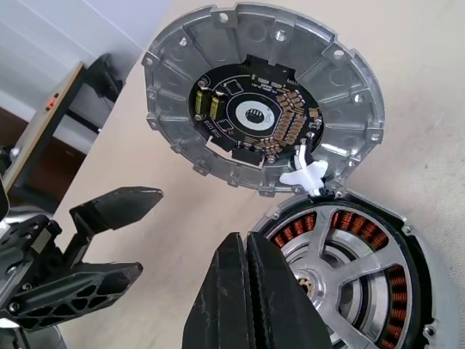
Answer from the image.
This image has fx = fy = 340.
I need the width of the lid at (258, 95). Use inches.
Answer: 3.5
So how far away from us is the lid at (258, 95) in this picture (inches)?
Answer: 5.0
